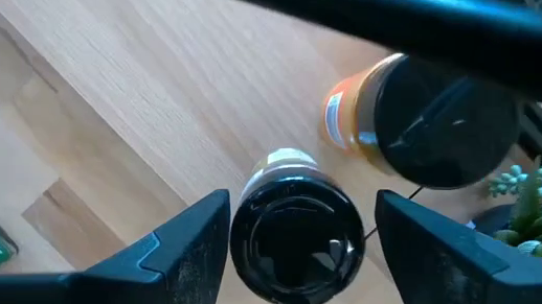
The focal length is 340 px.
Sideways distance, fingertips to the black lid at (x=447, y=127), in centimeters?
That's 4.1 centimeters right.
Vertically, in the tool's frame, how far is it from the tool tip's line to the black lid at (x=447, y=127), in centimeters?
Jog 2.6 centimeters up.
